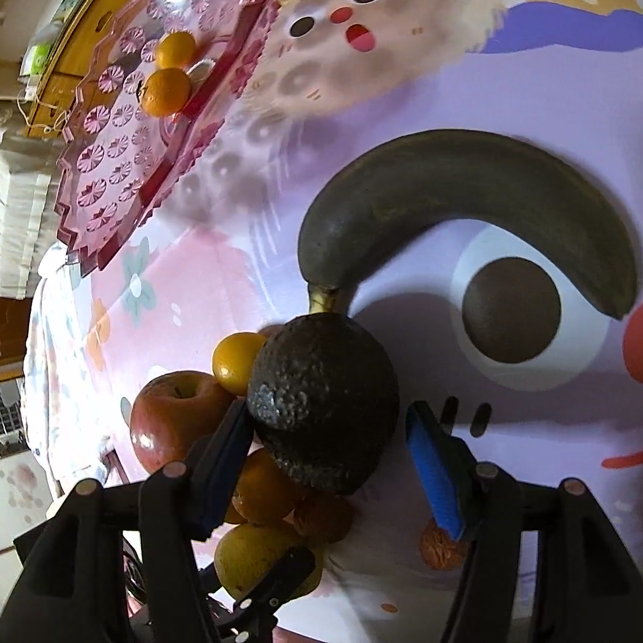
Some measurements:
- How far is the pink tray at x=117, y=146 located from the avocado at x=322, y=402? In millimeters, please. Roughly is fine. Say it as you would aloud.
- Two hundred sixty-nine millimetres
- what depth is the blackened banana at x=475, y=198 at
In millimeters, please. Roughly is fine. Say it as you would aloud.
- Eighty-five millimetres
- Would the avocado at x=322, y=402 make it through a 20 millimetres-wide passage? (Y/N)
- N
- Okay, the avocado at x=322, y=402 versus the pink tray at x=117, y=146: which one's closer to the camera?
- The avocado
